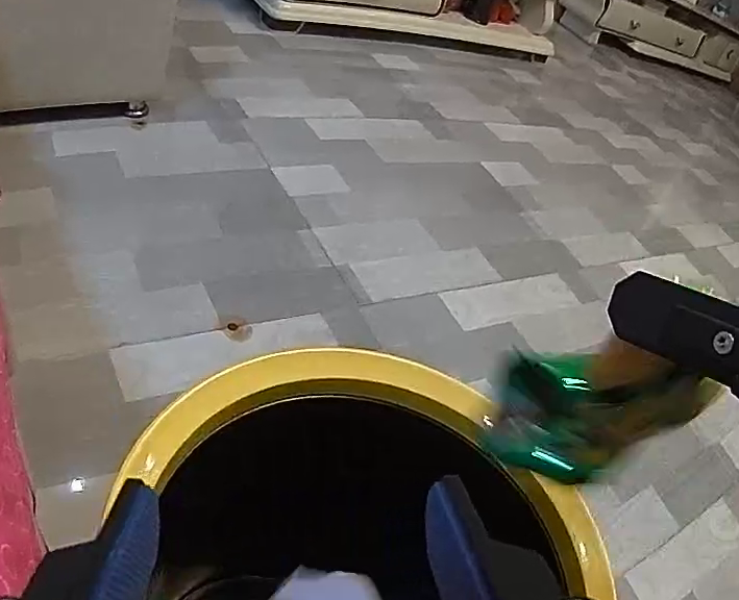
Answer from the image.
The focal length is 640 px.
(1) Estimate the distance between the camera and the point at column 427, row 70. Report lengths in m. Round it.
Solution: 2.0 m
(2) Could you estimate how far the point at column 72, row 163 is from the camera in m? Round it.
Solution: 1.1 m
(3) please estimate depth for the point at column 551, row 91
Report lengths in m. Round it.
Solution: 2.3 m
(4) Depth-wise, which is further back, the point at column 329, row 6 or the point at column 284, row 143?
Solution: The point at column 329, row 6
(5) Compute the depth of the point at column 253, row 468 in camera coordinates. Report lengths in m. Round it.
Solution: 0.4 m
(6) How much is the distance from the point at column 284, row 143 to the point at column 253, row 468 in m? Round it.
Solution: 1.1 m
(7) Is distance camera to the point at column 540, row 203 smaller than 1 m?
Solution: Nope
